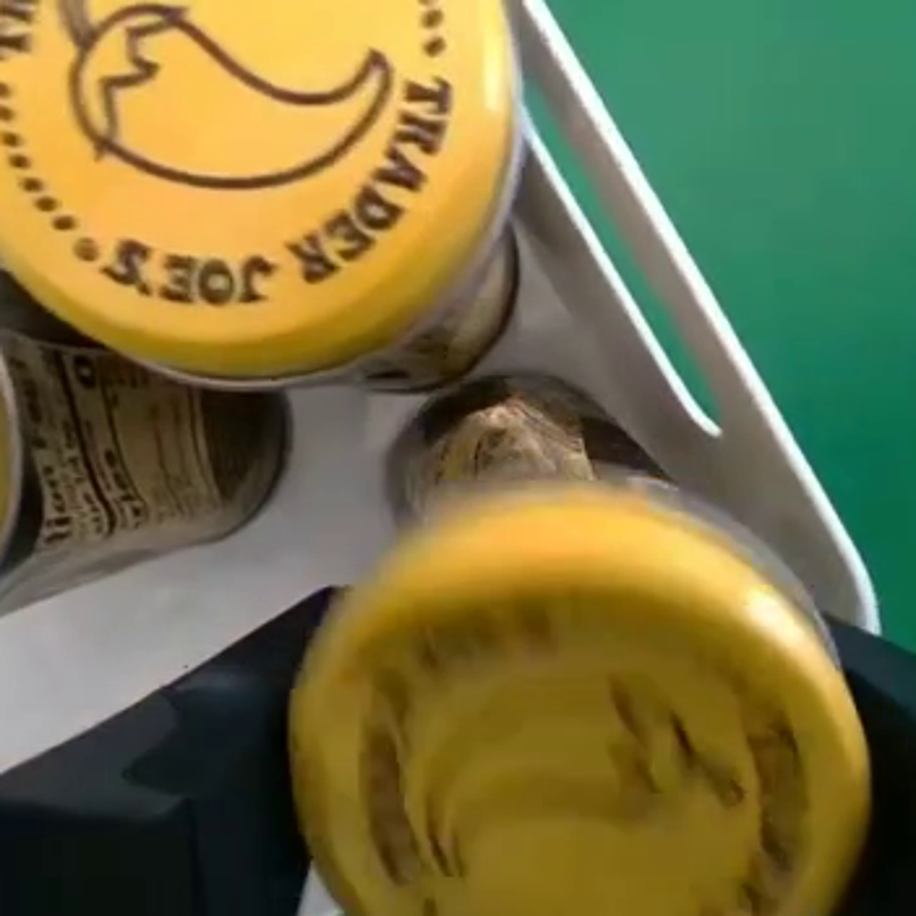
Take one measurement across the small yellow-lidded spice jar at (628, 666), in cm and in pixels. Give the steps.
True span ≈ 4.4 cm
Opposite edges: (304, 666), (836, 666)
Span in the image = 836 - 304 = 532 px
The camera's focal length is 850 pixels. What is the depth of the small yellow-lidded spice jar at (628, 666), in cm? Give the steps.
Depth = focal length · true span / span in the image = 850 · 4.4 / 532 = 7.0 cm
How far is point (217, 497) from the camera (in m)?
0.145
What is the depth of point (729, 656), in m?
0.067
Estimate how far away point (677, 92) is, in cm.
17.2
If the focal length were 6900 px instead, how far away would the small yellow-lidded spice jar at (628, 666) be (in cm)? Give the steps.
Depth = focal length · true span / span in the image = 6900 · 4.4 / 532 = 57.1 cm
